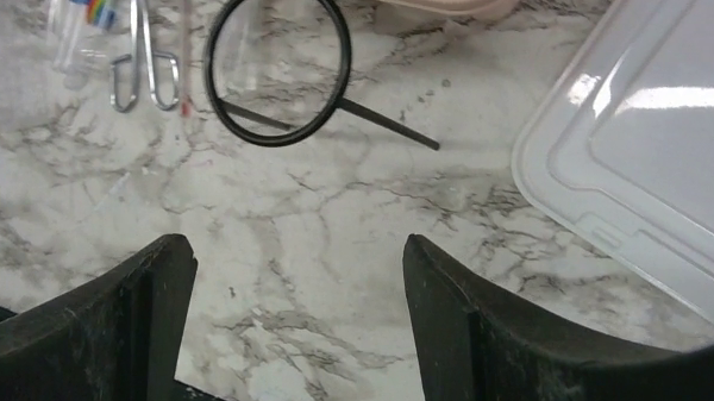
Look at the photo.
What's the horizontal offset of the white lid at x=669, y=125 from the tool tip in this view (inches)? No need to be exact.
Best guess: 8 inches right.
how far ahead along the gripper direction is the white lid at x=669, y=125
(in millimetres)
115 millimetres from the fingertips.
